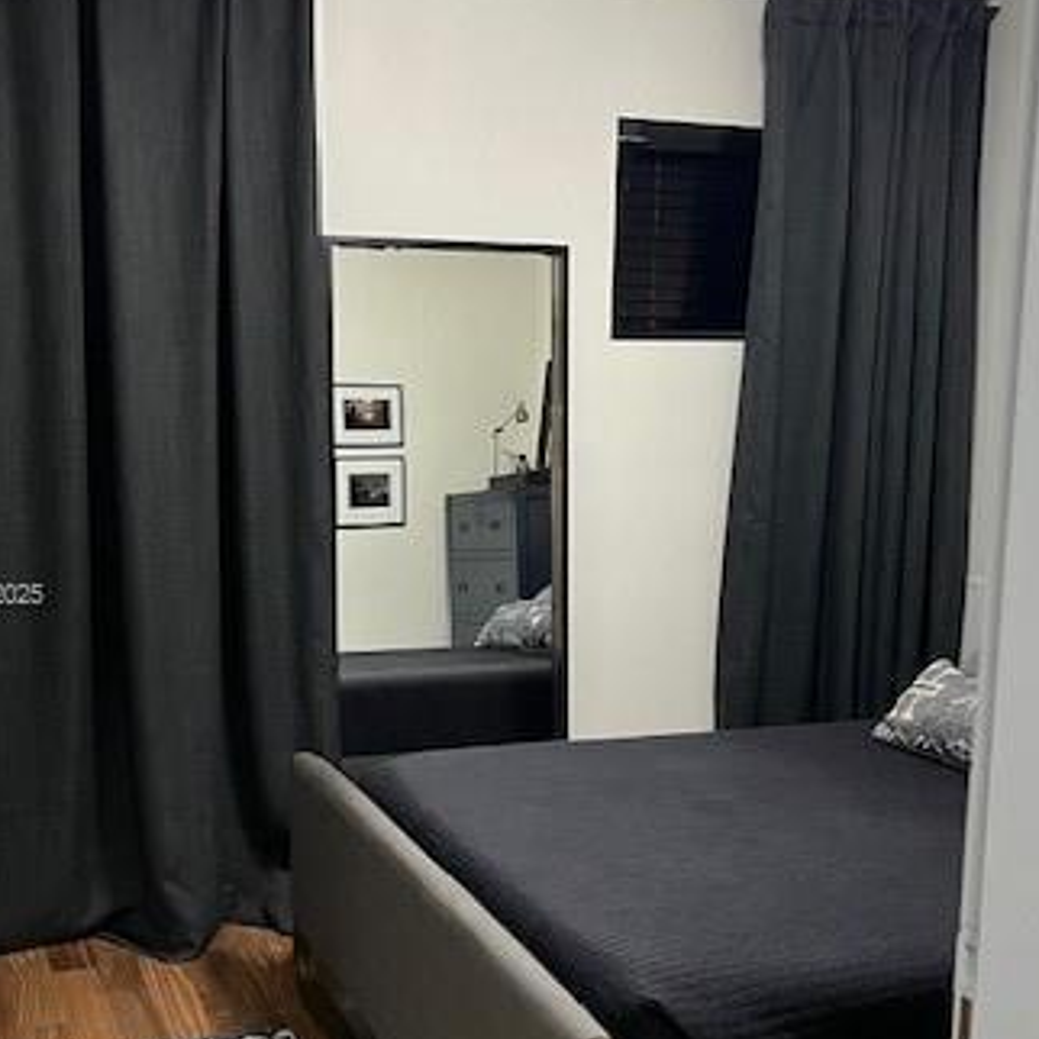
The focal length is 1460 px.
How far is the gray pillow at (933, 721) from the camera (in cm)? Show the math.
Endpoints: (873, 729), (971, 761)
Actual span ≈ 24.3 cm
Span in pixels = sqrt((971 - 873)^2 + (761 - 729)^2) = 103 px
Distance from the camera = focal length * actual span / span in pixels = 1460 * 24.3 / 103 = 344.4 cm
